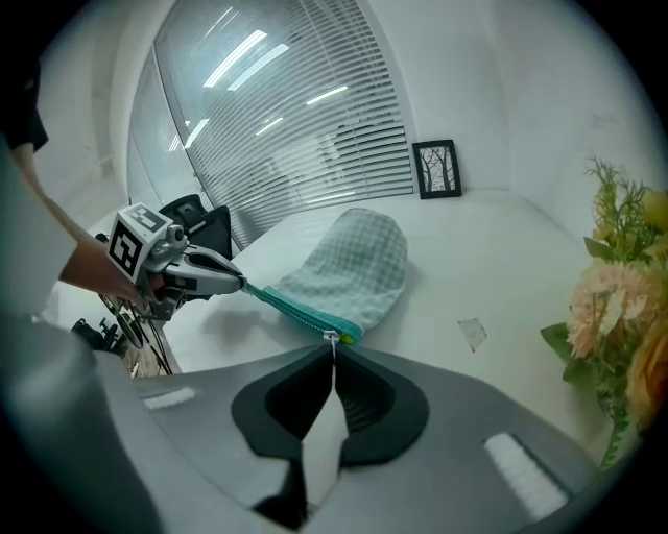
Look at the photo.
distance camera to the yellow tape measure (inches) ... Can't see any yellow tape measure
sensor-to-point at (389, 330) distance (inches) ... 5.6
